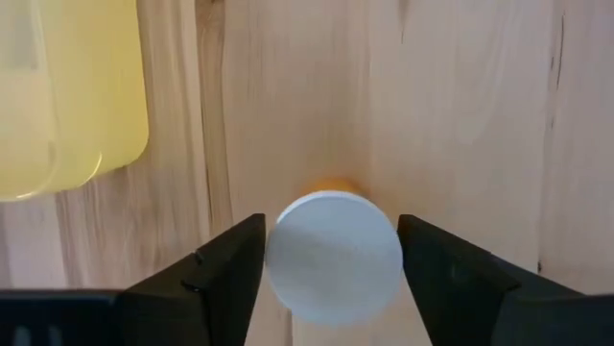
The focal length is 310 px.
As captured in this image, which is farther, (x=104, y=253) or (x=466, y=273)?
(x=104, y=253)

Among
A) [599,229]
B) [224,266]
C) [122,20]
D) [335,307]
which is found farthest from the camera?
[599,229]

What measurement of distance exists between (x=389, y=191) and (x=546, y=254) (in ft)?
0.30

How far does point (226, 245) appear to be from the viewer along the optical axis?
0.08 m

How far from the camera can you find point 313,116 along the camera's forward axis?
0.530 ft

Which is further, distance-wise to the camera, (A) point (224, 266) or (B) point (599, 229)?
(B) point (599, 229)

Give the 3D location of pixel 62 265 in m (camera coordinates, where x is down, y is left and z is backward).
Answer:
(0.050, 0.136, -0.169)

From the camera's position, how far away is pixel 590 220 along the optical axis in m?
0.17

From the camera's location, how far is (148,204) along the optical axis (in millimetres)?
166

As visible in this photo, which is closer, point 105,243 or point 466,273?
point 466,273

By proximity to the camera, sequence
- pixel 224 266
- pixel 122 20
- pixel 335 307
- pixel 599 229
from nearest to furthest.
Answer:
pixel 224 266 < pixel 335 307 < pixel 122 20 < pixel 599 229

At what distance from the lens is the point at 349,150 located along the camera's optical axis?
16.3cm

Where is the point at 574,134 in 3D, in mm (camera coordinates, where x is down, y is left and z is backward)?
(-22, -139, -161)

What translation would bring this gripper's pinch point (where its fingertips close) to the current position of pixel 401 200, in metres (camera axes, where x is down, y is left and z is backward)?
(-0.006, -0.039, -0.055)

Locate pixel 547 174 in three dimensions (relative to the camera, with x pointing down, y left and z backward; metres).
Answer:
(0.000, -0.126, -0.163)

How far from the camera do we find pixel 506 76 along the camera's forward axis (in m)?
0.16

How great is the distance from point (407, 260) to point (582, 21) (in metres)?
0.16

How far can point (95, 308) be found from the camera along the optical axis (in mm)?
34

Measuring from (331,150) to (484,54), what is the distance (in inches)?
3.64

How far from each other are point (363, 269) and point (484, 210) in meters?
0.11

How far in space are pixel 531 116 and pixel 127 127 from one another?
0.657 ft

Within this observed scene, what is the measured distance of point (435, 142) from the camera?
0.531ft

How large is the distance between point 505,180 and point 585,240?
0.06m

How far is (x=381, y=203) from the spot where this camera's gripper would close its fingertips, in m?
0.06

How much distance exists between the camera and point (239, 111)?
0.16 m

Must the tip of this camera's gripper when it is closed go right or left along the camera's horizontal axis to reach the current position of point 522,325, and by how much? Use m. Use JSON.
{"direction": "right", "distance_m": 0.027}

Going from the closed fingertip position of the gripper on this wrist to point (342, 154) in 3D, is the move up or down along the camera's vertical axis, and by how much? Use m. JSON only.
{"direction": "up", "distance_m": 0.030}
